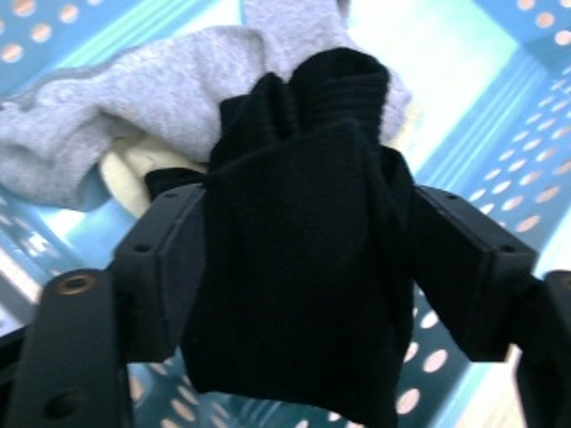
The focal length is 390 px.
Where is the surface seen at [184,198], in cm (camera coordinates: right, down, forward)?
(-2.4, -0.4, 9.4)

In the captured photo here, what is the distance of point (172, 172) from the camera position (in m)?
0.170

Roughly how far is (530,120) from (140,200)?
0.205 metres

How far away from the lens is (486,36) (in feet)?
0.785

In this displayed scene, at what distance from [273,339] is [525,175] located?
0.425 feet

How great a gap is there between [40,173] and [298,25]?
13.7 centimetres

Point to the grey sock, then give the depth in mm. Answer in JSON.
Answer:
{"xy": [100, 116], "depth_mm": 159}

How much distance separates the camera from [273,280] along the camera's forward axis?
0.376ft

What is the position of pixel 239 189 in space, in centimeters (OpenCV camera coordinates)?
(-1.2, -0.6, 10.2)

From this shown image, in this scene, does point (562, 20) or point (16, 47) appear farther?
point (562, 20)

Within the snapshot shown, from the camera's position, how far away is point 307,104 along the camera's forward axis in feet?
0.387

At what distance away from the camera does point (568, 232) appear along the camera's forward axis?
0.403 feet

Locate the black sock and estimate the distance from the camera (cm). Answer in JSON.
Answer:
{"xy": [306, 259], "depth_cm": 10.9}

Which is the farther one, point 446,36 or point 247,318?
point 446,36

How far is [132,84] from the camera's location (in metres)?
0.170

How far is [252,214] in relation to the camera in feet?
0.346

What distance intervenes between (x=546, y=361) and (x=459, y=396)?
48mm

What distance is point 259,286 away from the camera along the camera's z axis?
11.5cm
